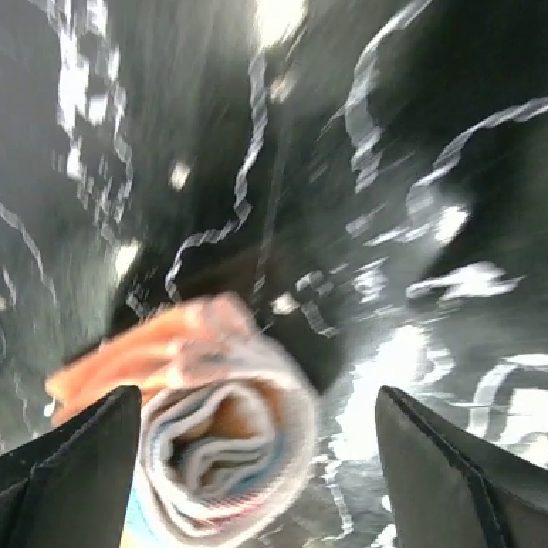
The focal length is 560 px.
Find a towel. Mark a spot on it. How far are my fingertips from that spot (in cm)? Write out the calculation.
Where the fingertips would meet: at (255, 398), depth ≈ 14.9 cm
Towel: at (230, 403), depth ≈ 18.5 cm
Ahead = object depth − fingertip depth = 18.5 − 14.9 = 3.6 cm
Right of the fingertips ≈ -0.9 cm
Down from the fingertips ≈ 0.7 cm
Straight-line distance = √(ahead² + right² + down²) = √(3.6² + (-0.9)² + 0.7²) = 3.8 cm
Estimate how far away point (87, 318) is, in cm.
22.0
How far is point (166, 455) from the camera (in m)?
0.178
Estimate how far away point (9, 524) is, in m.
0.074
